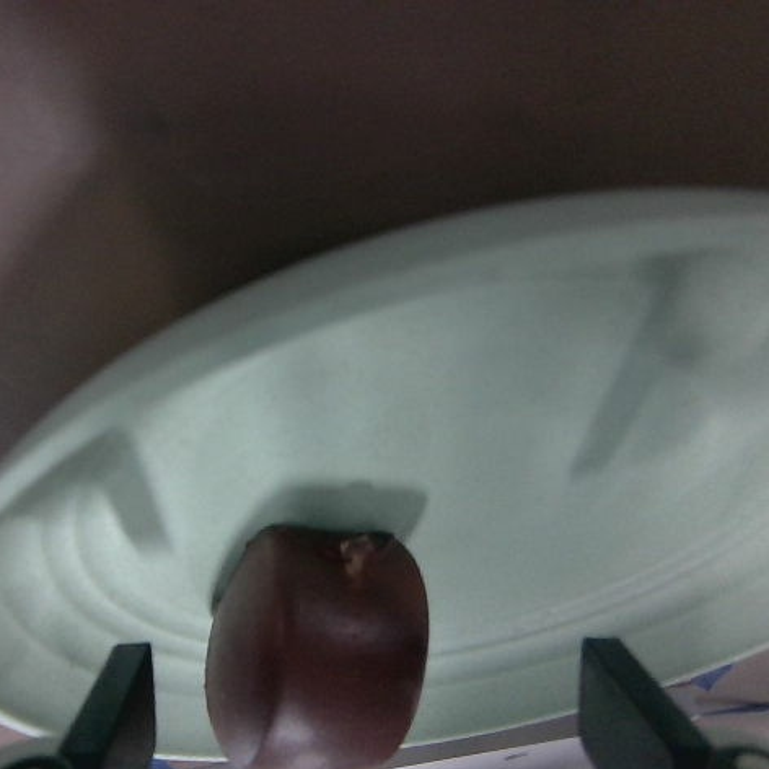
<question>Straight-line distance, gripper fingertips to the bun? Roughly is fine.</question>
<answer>3 cm</answer>
